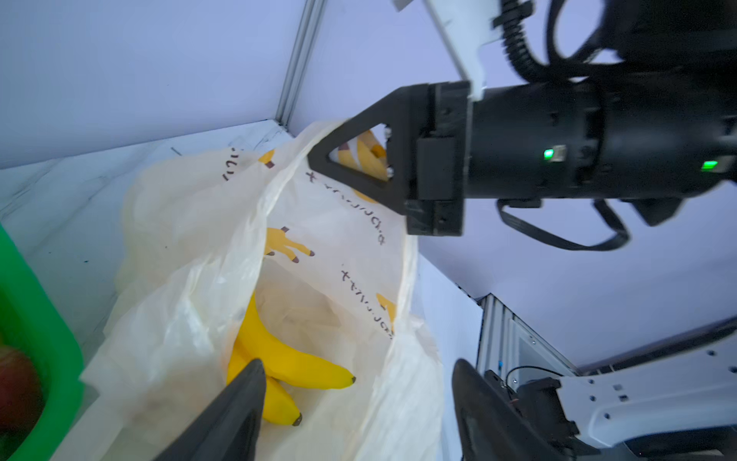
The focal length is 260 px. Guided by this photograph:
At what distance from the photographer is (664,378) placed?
0.272 m

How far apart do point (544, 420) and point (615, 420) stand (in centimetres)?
7.7

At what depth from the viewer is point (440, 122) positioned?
0.111m

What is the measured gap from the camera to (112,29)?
348 millimetres

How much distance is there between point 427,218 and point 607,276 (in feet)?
2.076

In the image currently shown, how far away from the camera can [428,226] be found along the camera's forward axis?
0.134 m

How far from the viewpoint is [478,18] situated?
123mm

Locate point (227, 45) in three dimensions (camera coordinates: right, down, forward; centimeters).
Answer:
(-25.5, -32.0, 49.0)

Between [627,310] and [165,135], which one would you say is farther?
[627,310]

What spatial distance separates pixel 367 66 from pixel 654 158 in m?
0.583

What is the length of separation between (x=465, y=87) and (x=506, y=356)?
2.034 ft

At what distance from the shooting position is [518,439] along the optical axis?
61 mm

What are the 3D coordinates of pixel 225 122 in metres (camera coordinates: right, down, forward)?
(-0.314, -0.225, 0.599)

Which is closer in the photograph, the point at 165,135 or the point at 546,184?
the point at 546,184

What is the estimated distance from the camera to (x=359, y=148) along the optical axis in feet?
0.555

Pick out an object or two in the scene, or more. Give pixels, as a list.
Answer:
- bag [191,247]

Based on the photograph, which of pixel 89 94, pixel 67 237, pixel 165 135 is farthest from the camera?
pixel 165 135

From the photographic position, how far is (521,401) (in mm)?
376
